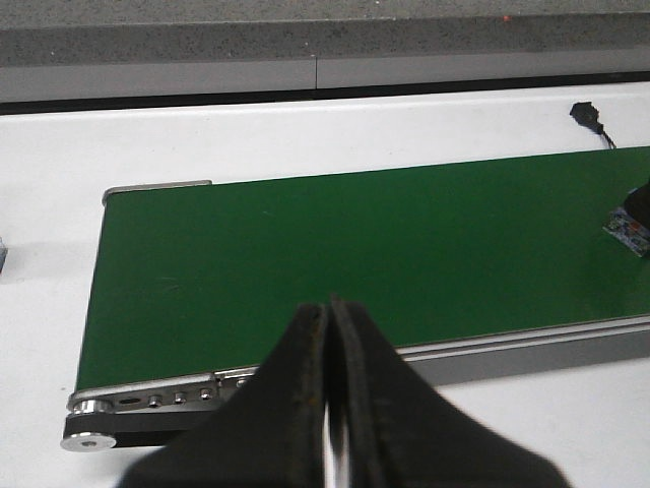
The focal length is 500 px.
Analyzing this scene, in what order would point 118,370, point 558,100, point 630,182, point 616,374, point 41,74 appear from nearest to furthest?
point 118,370, point 616,374, point 630,182, point 41,74, point 558,100

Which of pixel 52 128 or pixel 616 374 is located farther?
pixel 52 128

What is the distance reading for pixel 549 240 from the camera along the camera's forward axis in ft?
1.17

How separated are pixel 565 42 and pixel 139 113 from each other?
0.46m

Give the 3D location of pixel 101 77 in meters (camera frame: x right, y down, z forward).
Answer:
(-0.230, -0.147, 0.514)

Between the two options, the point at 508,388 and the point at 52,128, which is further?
the point at 52,128

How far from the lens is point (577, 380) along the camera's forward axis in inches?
14.25

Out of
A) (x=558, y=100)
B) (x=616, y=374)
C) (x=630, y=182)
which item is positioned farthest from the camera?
(x=558, y=100)

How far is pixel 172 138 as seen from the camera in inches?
20.17

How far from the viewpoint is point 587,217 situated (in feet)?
1.22

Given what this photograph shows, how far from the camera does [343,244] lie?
13.82 inches

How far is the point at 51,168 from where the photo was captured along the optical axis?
481 mm

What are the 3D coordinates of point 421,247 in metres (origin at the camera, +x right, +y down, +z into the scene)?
(0.068, 0.018, 0.350)

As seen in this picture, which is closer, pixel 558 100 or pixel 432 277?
pixel 432 277

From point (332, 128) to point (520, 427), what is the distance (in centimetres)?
33.0

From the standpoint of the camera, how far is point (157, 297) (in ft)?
1.05

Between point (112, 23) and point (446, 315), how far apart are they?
39.7cm

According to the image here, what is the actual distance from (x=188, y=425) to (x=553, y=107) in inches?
19.62

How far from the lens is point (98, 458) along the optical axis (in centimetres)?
32.2

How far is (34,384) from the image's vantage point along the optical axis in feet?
1.15

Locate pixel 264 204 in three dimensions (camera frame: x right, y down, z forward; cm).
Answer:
(-4.6, -1.2, 37.2)

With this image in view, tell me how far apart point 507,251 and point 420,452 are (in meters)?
0.31

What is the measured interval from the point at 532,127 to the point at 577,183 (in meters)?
0.17
